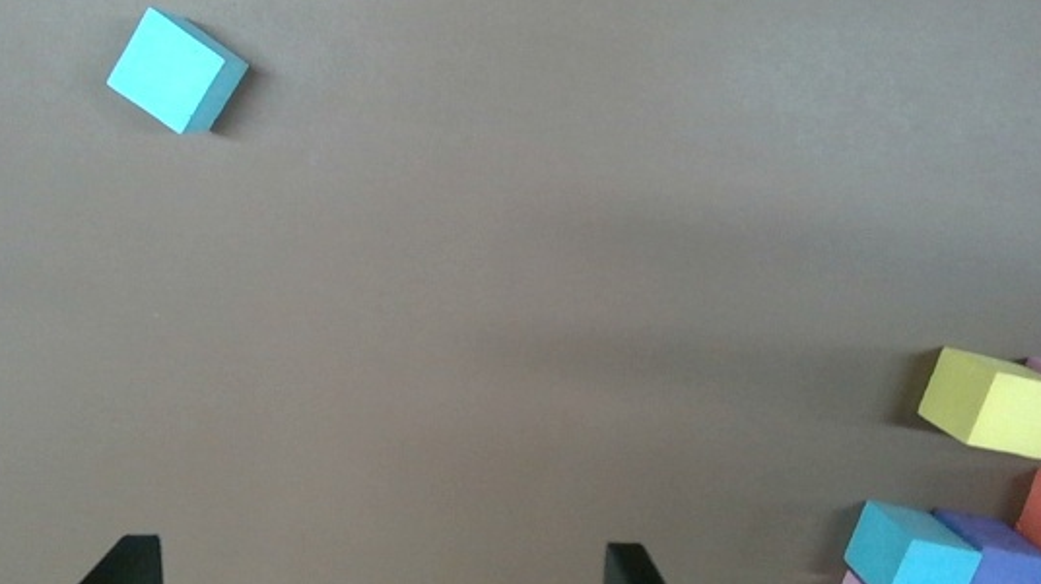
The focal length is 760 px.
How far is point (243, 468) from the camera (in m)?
0.630
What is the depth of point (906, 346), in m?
0.602
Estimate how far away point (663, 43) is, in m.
0.546
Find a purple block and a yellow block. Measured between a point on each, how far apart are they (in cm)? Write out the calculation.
Purple block: pixel (1010, 579), depth ≈ 58.9 cm
Yellow block: pixel (983, 400), depth ≈ 54.9 cm
Offset across the image ≈ 15.5 cm
Depth offset = 58.9 - 54.9 = 4.0 cm
Straight-line distance = √(offset across the image² + depth offset²) = √(15.5² + 4.0²) = 16.0 cm
